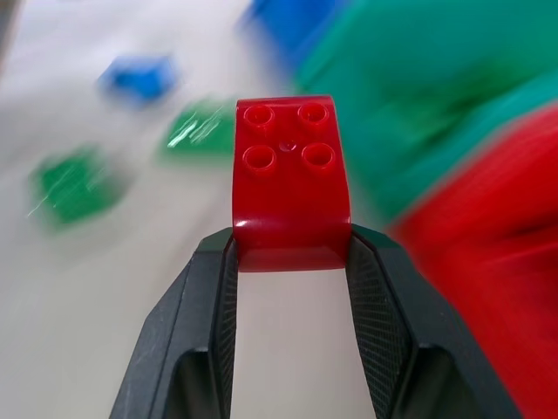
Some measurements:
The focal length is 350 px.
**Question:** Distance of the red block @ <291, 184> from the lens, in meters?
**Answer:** The depth is 0.095 m.

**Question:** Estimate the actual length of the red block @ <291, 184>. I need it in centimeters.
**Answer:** close to 5.4 cm

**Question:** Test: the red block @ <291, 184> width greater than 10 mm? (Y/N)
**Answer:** Y

